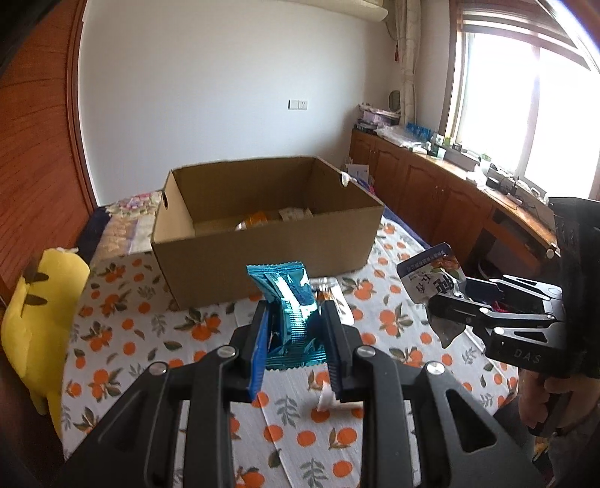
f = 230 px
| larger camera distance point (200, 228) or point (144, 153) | Point (144, 153). |
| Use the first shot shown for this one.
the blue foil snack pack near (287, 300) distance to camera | 11 cm. |
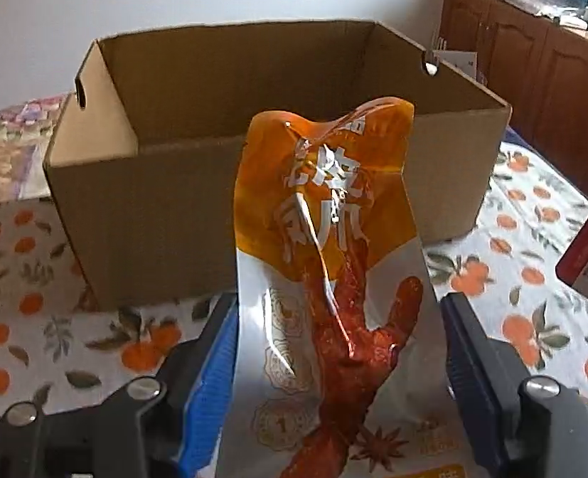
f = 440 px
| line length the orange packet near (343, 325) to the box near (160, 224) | 16 cm. |
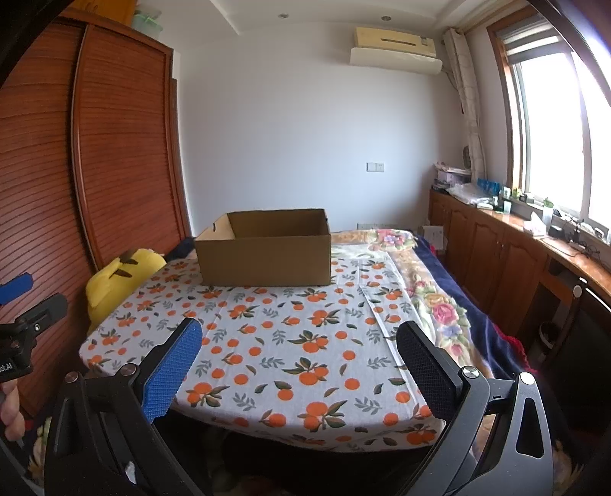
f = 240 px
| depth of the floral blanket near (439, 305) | 79 cm. |
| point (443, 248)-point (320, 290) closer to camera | Point (320, 290). |
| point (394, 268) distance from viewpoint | 58 cm. |
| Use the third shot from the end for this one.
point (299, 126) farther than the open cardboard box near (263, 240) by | 163 cm. |
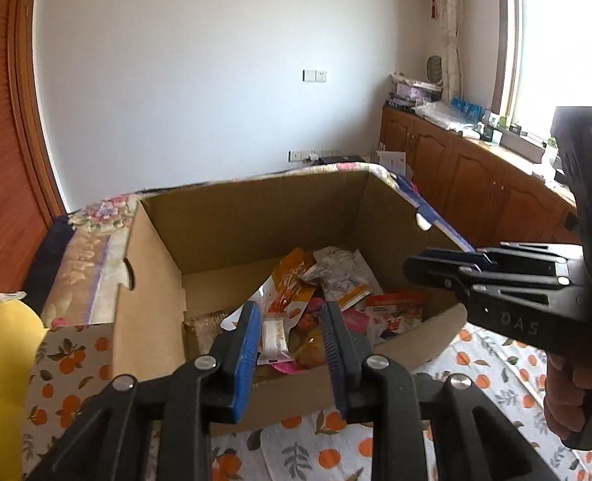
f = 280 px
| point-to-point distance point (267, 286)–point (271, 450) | 18 cm. |
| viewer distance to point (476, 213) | 131 cm. |
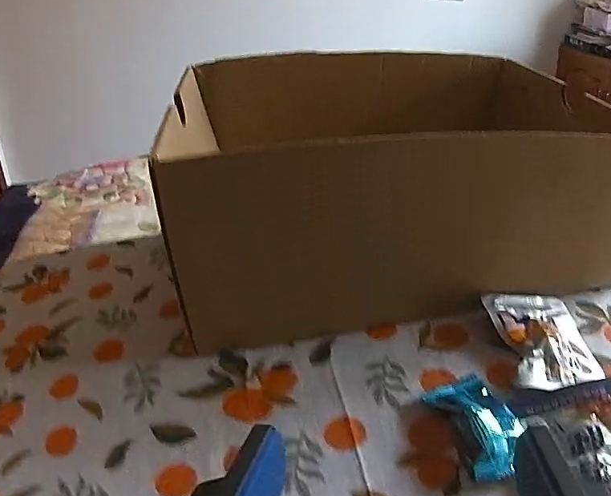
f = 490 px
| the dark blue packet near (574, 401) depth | 21 cm. |
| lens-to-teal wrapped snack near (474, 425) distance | 20 cm. |
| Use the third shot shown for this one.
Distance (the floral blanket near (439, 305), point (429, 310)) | 6 cm. |
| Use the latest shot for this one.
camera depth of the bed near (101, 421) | 24 cm. |
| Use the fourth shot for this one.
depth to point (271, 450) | 19 cm. |
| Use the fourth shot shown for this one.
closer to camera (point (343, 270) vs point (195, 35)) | Point (343, 270). |
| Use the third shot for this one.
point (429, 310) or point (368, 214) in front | Point (429, 310). |
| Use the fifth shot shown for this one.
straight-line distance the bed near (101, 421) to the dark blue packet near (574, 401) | 25 cm. |
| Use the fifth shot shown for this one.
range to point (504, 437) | 20 cm. |
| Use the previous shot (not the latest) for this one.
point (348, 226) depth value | 41 cm. |
